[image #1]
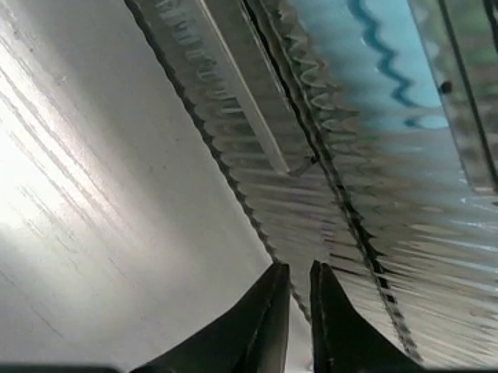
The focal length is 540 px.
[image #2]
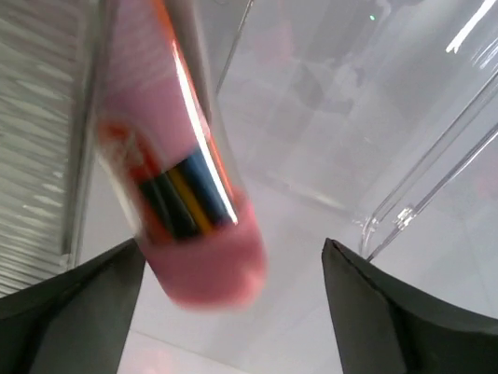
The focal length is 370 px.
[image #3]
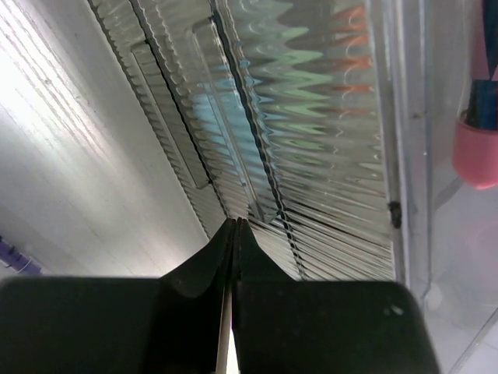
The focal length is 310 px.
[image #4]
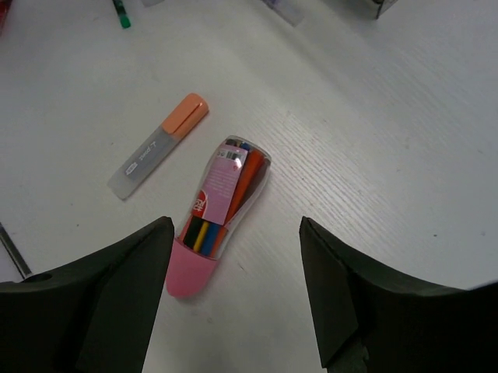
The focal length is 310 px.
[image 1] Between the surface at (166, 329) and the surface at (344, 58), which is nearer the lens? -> The surface at (344, 58) sits closer.
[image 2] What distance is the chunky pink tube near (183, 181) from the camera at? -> Around 11.8 cm.
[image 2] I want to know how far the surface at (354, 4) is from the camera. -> About 23.5 cm from the camera.
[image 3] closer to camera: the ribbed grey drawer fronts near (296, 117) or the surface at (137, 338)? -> It's the surface at (137, 338).
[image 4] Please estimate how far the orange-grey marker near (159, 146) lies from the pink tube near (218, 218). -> Estimated: 9.6 cm.
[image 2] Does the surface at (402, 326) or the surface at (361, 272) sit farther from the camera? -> That's the surface at (361, 272).
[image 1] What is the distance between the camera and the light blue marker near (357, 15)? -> Approximately 8.8 cm.
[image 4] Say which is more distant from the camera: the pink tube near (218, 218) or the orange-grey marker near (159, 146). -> It would be the orange-grey marker.
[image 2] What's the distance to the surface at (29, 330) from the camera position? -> Around 7.0 cm.
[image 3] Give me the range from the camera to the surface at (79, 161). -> 16.5 cm from the camera.
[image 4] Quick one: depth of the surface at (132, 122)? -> Looks like 29.8 cm.
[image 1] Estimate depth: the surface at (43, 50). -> Looks like 14.0 cm.
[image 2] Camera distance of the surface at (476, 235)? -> It's about 37.3 cm away.
